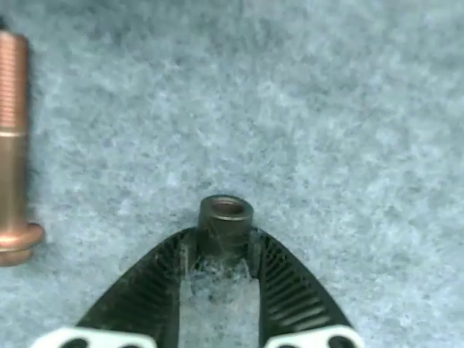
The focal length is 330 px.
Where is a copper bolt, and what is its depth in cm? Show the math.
Location: (13, 145)
Endpoints: (22, 35), (22, 262)
Apparent size = 262 - 35 = 227 px
Actual size ≈ 7.4 cm
Depth = focal length × actual size / apparent size = 330 × 7.4 / 227 = 10.8 cm
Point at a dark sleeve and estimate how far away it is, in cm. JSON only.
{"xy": [226, 212], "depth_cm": 10.3}
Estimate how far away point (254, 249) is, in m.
0.11
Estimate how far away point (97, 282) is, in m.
0.13
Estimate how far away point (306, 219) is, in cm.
11.5
